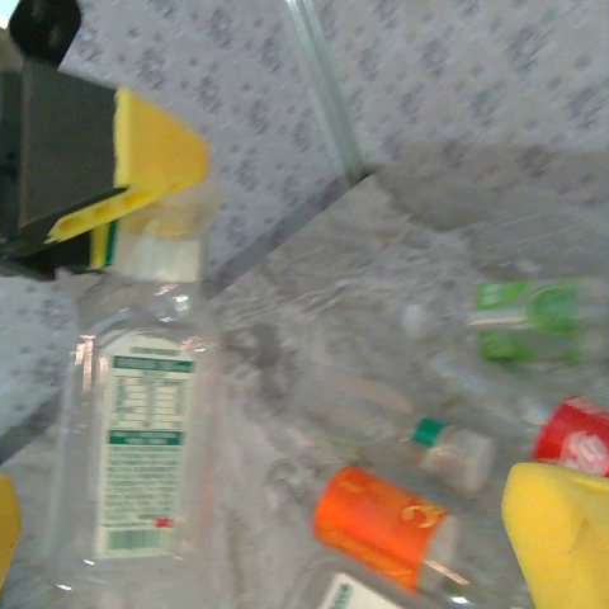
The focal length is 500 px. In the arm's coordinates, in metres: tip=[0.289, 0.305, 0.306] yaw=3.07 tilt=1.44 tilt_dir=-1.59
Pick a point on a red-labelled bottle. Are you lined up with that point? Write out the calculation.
Red-labelled bottle: pixel (598, 438)
Where the gripper would land if lowered vertically: below the picture
Offset right in the picture ≈ 0.133 m
Offset up in the picture ≈ 0.140 m
Picture right, in the arm's axes = (cos(yaw), sin(yaw)) = (cos(3.07), sin(3.07)) = (-0.997, 0.072)
Picture up, in the arm's axes = (-sin(yaw), cos(yaw)) = (-0.072, -0.997)
Move = offset right × picture right + offset up × picture up = 0.133 × (-0.997, 0.072) + 0.140 × (-0.072, -0.997) = (-0.143, -0.130) m
Goal = tip + move = (0.289, 0.305) + (-0.143, -0.130) = (0.146, 0.175) m
Distance to move = √((-0.143)² + (-0.130)²) = 0.193 m
Lined up (within 0.02 m)? 0.193 ≥ 0.02, so no
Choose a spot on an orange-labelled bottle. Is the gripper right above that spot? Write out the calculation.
Orange-labelled bottle: pixel (381, 522)
Where the gripper would land if lowered vertically: below the picture
Offset right in the picture ≈ -0.005 m
Offset up in the picture ≈ 0.125 m
Picture right, in the arm's axes = (cos(yaw), sin(yaw)) = (cos(3.07), sin(3.07)) = (-0.997, 0.072)
Picture up, in the arm's axes = (-sin(yaw), cos(yaw)) = (-0.072, -0.997)
Move = offset right × picture right + offset up × picture up = -0.005 × (-0.997, 0.072) + 0.125 × (-0.072, -0.997) = (-0.004, -0.125) m
Goal = tip + move = (0.289, 0.305) + (-0.004, -0.125) = (0.285, 0.180) m
Distance to move = √((-0.004)² + (-0.125)²) = 0.125 m
Lined up (within 0.02 m)? 0.125 ≥ 0.02, so no
